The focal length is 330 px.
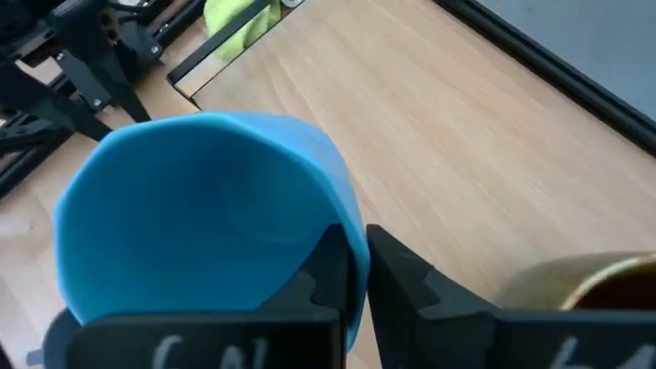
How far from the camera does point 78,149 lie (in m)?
0.472

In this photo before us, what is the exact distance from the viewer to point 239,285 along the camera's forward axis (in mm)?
149

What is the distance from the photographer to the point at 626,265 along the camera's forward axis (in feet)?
0.394

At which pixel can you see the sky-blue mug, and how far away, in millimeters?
(205, 231), 155 millimeters

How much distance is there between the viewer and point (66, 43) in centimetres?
17.6

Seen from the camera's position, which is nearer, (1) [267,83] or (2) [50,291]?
(1) [267,83]

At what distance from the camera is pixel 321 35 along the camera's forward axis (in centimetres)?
28.6

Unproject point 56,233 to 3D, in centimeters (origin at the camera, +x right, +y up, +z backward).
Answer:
(-7.8, -1.4, -9.3)

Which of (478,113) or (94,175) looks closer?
(94,175)

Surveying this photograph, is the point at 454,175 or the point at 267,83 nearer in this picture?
the point at 454,175

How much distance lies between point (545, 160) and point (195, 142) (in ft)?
0.767

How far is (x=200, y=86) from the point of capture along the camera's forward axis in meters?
0.291

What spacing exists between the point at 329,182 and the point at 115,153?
0.211 ft

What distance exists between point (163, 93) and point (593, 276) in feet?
1.679

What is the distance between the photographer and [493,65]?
0.408m

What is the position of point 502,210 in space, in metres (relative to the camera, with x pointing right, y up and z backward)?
(0.122, -0.018, -0.232)

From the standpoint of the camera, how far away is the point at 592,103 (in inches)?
14.53

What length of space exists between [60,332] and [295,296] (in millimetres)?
394
